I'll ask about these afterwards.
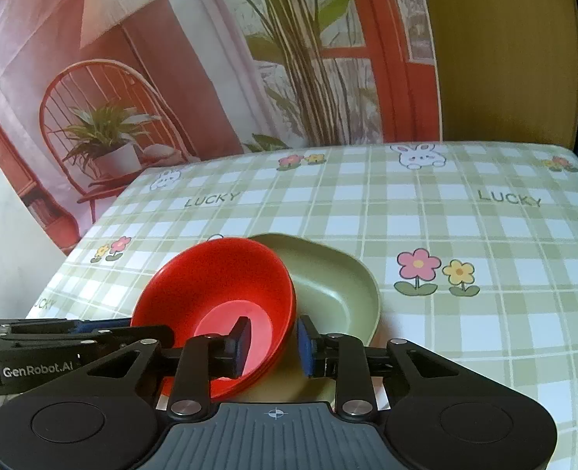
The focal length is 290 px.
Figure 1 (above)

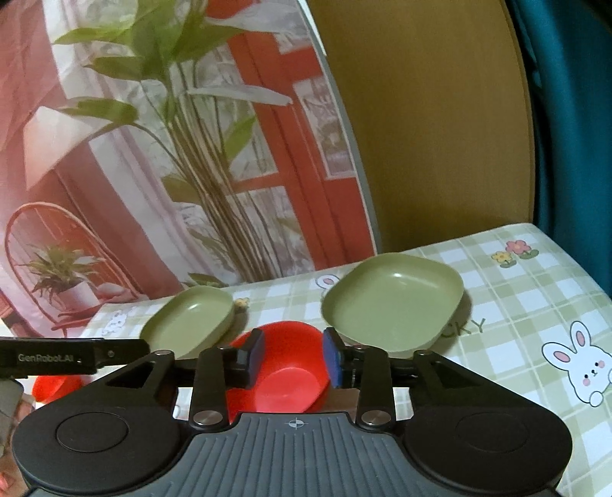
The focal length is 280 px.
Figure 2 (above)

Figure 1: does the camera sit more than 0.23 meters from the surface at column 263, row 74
yes
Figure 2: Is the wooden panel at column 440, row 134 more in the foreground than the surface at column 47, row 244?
yes
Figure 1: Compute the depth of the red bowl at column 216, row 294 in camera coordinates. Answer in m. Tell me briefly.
It's 0.201 meters away.
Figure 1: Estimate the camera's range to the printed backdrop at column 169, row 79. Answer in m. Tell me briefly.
I'd say 0.469 meters.
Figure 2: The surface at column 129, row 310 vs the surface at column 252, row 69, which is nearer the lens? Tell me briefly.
That's the surface at column 252, row 69.
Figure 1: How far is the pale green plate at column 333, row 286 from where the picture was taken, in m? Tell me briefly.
Maybe 0.217 meters.
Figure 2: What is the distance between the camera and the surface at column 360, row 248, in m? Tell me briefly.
Estimated at 0.451 meters.
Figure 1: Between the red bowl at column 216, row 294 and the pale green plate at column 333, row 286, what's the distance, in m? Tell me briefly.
About 0.087 meters, straight-line.
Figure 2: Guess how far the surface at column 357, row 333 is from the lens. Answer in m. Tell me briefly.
Around 0.309 meters.
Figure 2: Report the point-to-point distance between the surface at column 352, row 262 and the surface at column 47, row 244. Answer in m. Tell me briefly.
They're about 0.677 meters apart.
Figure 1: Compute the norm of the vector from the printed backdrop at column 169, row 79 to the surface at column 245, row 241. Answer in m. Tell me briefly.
Estimated: 0.461 meters.
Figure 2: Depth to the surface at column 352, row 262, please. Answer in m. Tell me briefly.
0.468 meters, roughly.
